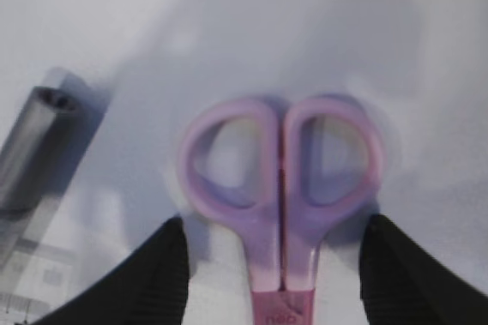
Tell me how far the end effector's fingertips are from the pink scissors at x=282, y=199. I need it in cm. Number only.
1.2
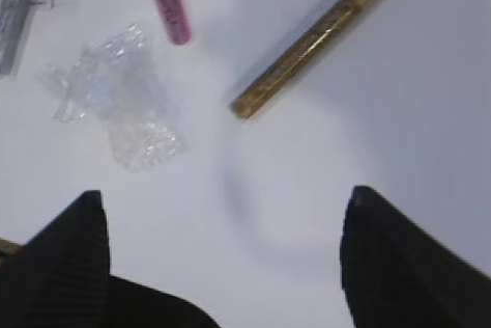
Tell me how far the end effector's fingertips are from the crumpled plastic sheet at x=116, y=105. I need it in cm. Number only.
21.7
